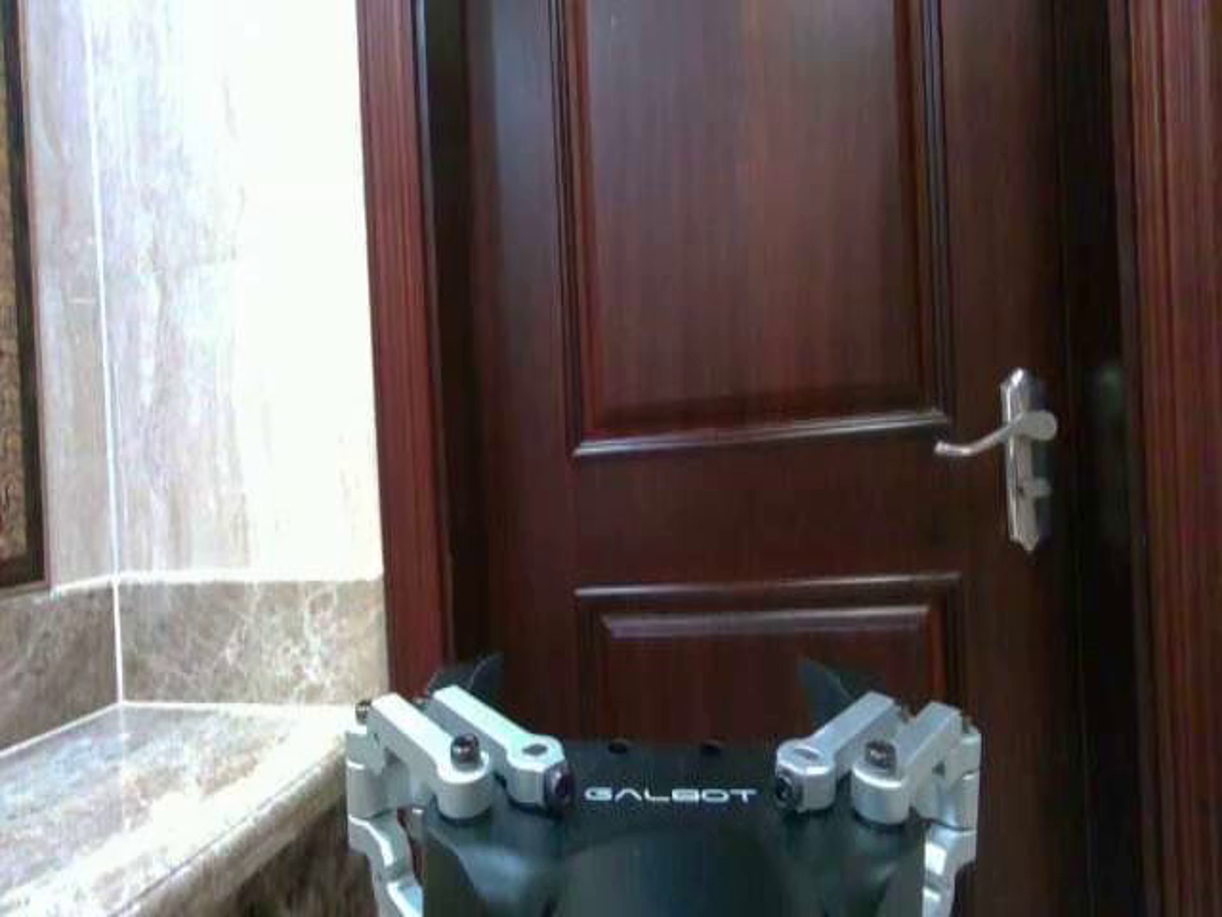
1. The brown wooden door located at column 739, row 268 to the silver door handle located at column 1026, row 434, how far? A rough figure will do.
319 mm.
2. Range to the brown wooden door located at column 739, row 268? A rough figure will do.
706 mm.
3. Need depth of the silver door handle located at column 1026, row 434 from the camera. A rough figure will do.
614 mm.
